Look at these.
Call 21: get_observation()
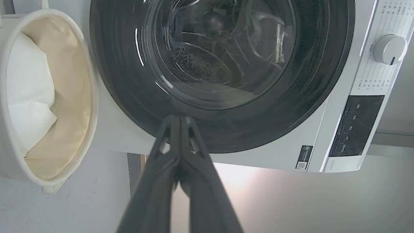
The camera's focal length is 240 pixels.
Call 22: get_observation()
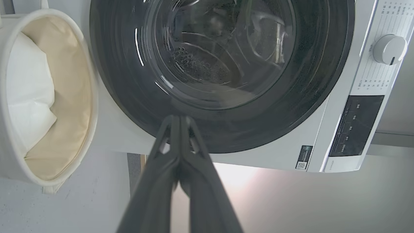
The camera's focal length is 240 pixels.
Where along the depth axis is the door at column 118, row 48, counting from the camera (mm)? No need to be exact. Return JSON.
{"estimate_mm": 459}
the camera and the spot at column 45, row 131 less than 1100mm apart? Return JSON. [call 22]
{"estimate": true}
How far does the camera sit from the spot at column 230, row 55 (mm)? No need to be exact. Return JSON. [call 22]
{"estimate_mm": 508}
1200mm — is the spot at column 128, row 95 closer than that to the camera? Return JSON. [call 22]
{"estimate": true}
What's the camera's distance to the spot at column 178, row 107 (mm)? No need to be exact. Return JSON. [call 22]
{"estimate_mm": 529}
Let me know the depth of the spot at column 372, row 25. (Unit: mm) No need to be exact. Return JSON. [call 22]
{"estimate_mm": 432}
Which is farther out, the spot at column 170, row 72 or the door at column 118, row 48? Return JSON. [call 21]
{"estimate": "spot at column 170, row 72"}
